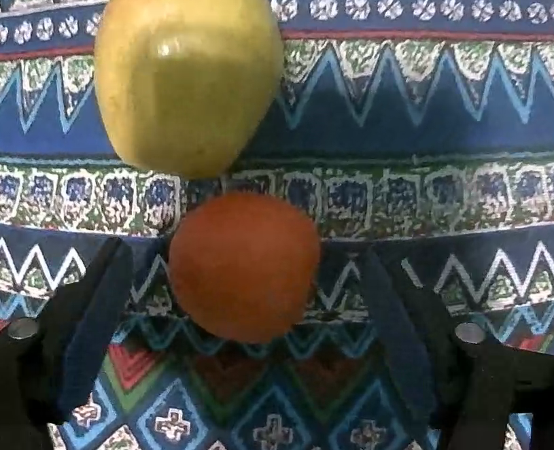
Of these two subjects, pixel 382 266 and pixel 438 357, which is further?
pixel 382 266

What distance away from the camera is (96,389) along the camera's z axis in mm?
147

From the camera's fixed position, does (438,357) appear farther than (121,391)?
No

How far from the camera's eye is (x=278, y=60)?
0.388 feet

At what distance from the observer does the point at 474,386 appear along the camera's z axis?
0.066 meters

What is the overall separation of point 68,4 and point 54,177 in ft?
0.271

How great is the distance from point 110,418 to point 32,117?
0.132 metres

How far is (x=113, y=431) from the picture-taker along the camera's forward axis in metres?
0.143

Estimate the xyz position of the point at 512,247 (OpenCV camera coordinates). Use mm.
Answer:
(87, 12, 139)

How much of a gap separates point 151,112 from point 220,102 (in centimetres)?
1.9

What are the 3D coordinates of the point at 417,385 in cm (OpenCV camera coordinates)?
(2.8, 3.3, 7.6)

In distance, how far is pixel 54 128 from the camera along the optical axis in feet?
0.519

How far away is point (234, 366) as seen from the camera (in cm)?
14.6

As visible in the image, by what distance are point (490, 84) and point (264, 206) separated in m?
0.107

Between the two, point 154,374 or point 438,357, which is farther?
point 154,374

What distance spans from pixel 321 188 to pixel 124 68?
80 mm

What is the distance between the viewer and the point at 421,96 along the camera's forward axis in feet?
0.489

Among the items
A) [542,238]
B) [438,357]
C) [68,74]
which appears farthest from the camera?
[68,74]

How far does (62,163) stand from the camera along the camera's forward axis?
157 mm

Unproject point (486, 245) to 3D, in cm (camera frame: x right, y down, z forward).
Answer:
(7.6, 1.0, 14.0)

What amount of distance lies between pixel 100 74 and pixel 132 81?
0.040ft

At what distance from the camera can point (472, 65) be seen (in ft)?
0.482

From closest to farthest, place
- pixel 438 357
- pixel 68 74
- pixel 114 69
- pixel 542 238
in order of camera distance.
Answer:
1. pixel 438 357
2. pixel 114 69
3. pixel 542 238
4. pixel 68 74
